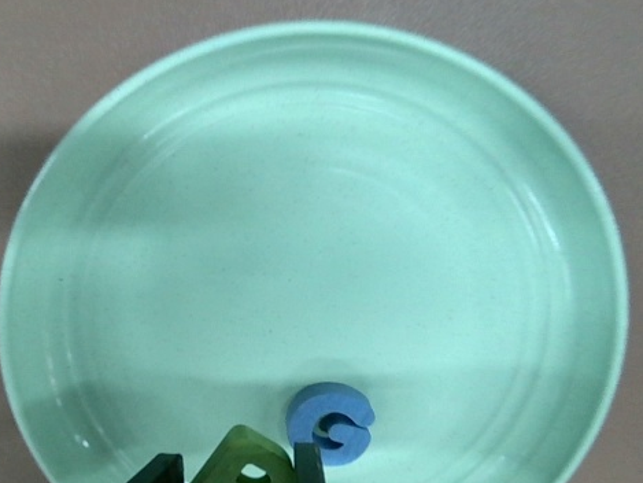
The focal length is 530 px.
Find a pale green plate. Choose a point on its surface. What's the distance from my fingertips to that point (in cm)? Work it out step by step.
Where the fingertips would meet: pixel (233, 472), depth ≈ 16.4 cm
Pale green plate: pixel (102, 222), depth ≈ 17.2 cm
Forward = object depth - fingertip depth = 17.2 - 16.4 = 0.8 cm
Right of the fingertips ≈ -4.3 cm
Down from the fingertips ≈ -7.8 cm
Total distance = sqrt(forward^2 + right^2 + down^2) = sqrt(0.8^2 + (-4.3)^2 + (-7.8)^2) = 8.9 cm
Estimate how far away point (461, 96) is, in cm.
15.3
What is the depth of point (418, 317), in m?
0.185
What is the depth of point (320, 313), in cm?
18.5
